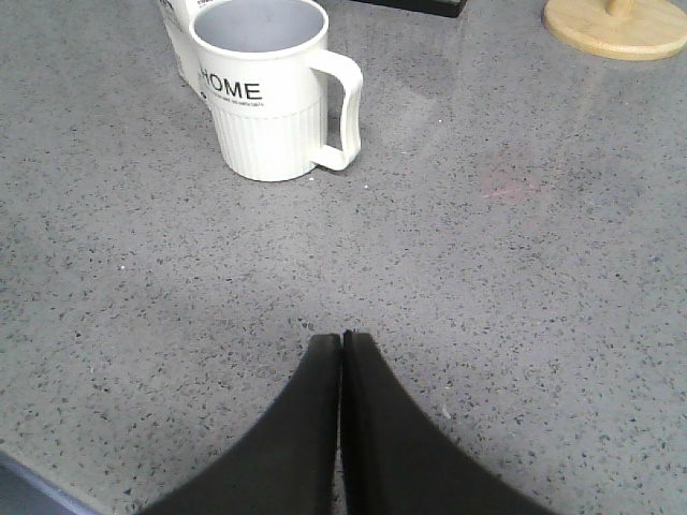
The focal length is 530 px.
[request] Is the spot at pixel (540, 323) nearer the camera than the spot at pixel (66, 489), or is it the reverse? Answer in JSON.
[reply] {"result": "spot at pixel (66, 489)"}
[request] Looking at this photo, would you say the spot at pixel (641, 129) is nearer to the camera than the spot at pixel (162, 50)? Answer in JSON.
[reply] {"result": true}
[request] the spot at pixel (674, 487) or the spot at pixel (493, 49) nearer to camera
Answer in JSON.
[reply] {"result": "spot at pixel (674, 487)"}
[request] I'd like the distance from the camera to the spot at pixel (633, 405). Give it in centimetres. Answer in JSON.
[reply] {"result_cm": 26.3}
